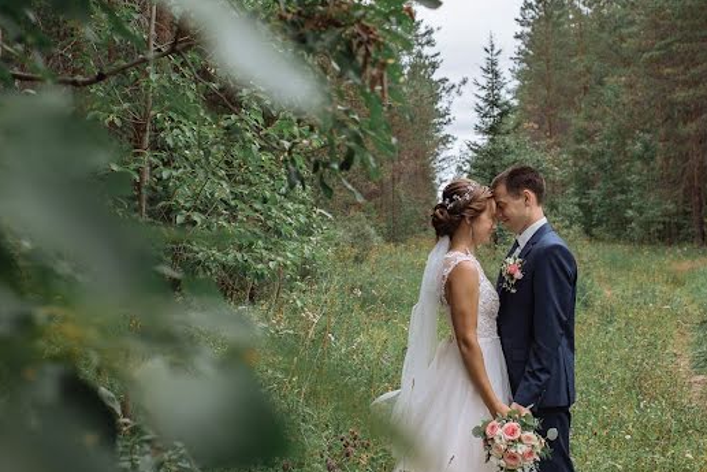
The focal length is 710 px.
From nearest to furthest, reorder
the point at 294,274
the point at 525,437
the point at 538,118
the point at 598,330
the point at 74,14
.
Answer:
the point at 74,14, the point at 525,437, the point at 294,274, the point at 598,330, the point at 538,118

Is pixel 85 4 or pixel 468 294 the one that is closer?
pixel 85 4

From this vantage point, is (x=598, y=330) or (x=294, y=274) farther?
(x=598, y=330)

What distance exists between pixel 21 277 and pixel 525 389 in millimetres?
3536

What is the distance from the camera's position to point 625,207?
30747 millimetres

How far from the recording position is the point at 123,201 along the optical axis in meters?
0.64

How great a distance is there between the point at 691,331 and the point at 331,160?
9837 millimetres

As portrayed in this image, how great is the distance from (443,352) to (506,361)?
0.36 m

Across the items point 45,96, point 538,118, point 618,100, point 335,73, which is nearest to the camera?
point 45,96

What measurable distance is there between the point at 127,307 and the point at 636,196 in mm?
31309

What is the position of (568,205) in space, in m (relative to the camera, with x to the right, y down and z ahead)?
(6.65, -0.96, 22.20)

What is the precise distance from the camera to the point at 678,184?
26.1 m

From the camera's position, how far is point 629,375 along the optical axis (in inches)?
293

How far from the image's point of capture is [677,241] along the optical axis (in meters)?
28.8

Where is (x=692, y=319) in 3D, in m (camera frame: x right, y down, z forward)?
(4.82, 1.17, 10.35)

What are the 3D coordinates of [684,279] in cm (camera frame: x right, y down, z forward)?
(691, 89, 1515)

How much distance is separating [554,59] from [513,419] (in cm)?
3666

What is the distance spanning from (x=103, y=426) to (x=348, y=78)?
0.67 m

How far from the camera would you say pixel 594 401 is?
21.6ft

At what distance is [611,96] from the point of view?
31064mm

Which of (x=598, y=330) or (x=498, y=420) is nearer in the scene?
(x=498, y=420)

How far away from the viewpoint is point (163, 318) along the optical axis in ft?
0.98

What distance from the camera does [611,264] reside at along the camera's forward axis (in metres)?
18.2
